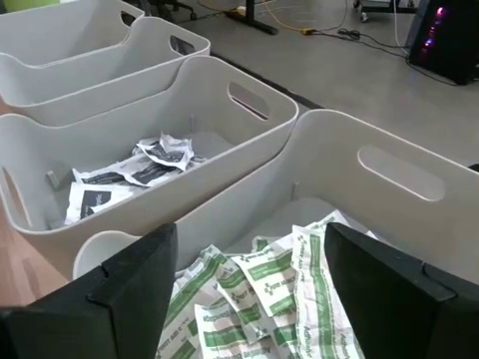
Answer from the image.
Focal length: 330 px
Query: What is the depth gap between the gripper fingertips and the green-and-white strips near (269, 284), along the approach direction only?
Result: Close to 1.5 inches.
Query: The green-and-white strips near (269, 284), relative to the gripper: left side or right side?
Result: Right, no doubt.
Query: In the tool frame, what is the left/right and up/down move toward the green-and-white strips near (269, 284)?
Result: You'd move 0.4 inches to the right and 2.0 inches down.
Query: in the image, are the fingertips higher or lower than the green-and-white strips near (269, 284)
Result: In the image, the fingertips appear higher than the green-and-white strips near (269, 284).
